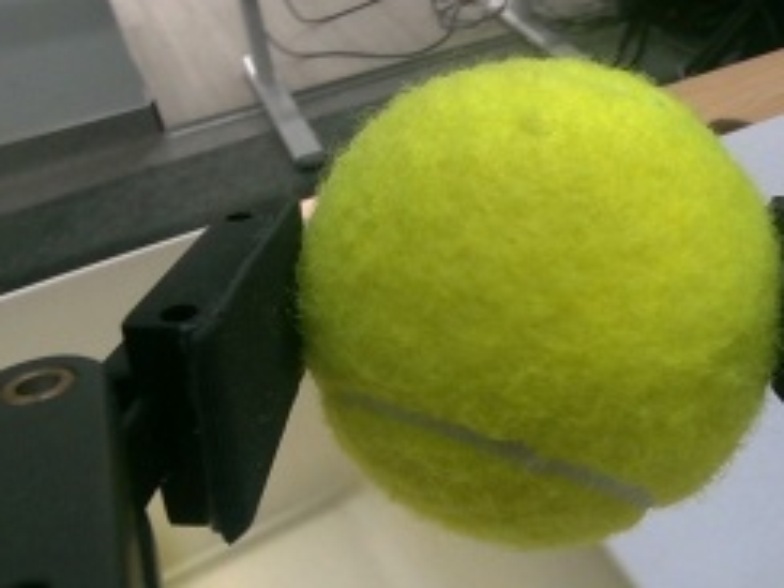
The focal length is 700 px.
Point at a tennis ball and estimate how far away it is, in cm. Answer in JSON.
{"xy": [541, 265], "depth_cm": 8.5}
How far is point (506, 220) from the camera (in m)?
0.09
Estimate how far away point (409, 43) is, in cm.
206.4
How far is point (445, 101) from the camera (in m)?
0.09
